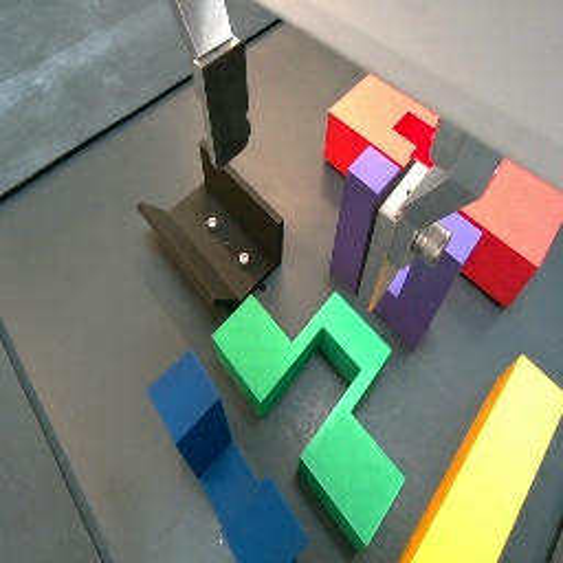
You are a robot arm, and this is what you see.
<question>The spot at (524, 322) nearer to the lens than the green block located at (260, 352)?</question>
<answer>no</answer>
<question>Say which is more distant from the camera: the spot at (89, 192) or the spot at (339, 260).</question>
<answer>the spot at (89, 192)</answer>
<question>Tell me the distance from the viewpoint to the spot at (493, 192).</question>
<answer>approx. 32.2 cm</answer>
<question>Tell me the distance from the viewpoint to the fixture located at (221, 232).</question>
<answer>approx. 36.0 cm</answer>
